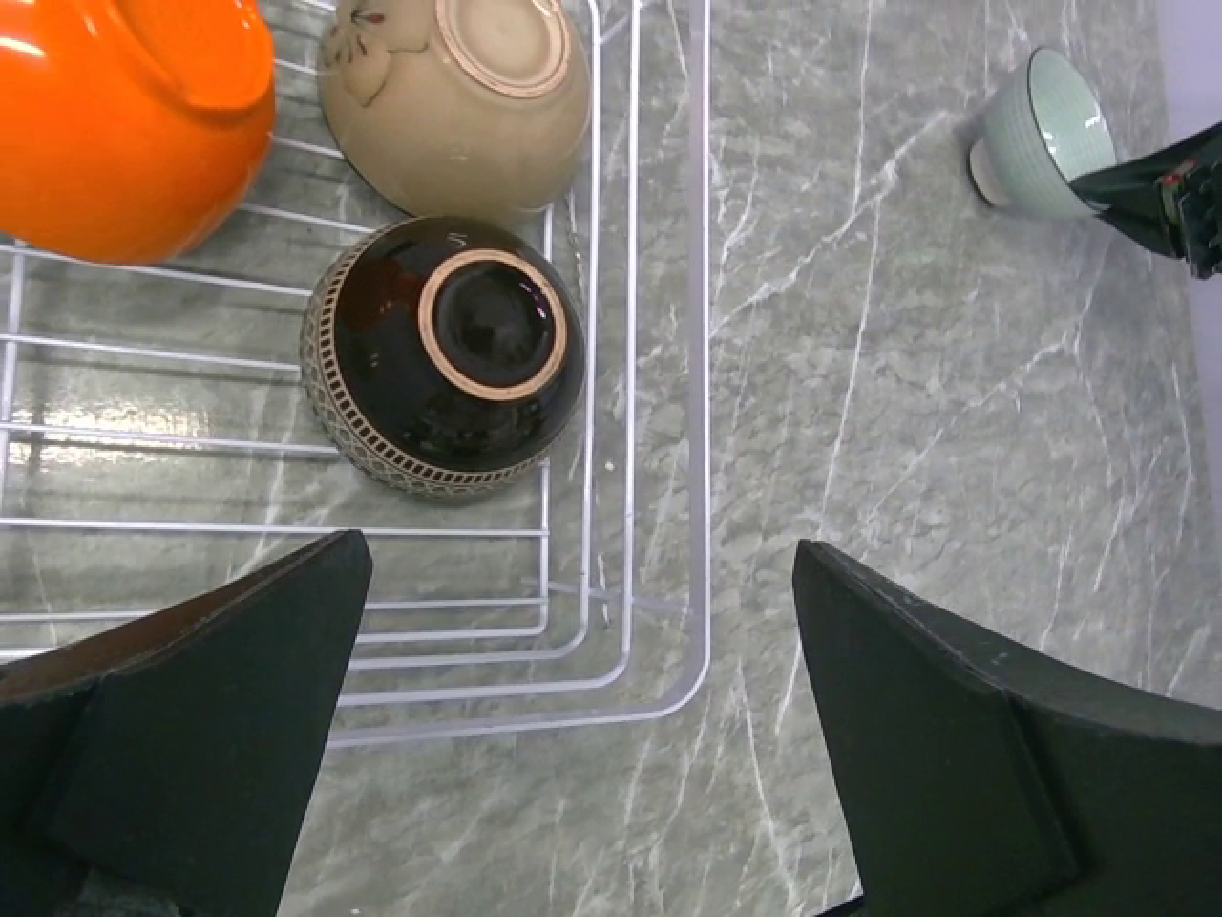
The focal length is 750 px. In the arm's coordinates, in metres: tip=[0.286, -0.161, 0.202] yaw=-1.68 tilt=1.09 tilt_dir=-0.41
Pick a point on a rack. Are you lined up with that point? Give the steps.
Rack: pixel (697, 383)
Going straight down, the gripper lands at: (376, 556)
Gap right in the image ≈ 0.080 m
Gap up in the image ≈ 0.059 m
Image right, in the arm's axes = (cos(yaw), sin(yaw)) = (cos(-1.68), sin(-1.68)) = (-0.109, -0.994)
Image up, in the arm's axes = (-sin(yaw), cos(yaw)) = (0.994, -0.109)
Move = gap right · image right + gap up · image up = 0.080 · (-0.109, -0.994) + 0.059 · (0.994, -0.109) = (0.050, -0.086) m
New position = tip + move = (0.286, -0.161) + (0.050, -0.086) = (0.336, -0.247) m
Length of the move = √(0.050² + (-0.086)²) = 0.099 m
Lined up (within 0.02 m)? 0.099 ≥ 0.02, so no
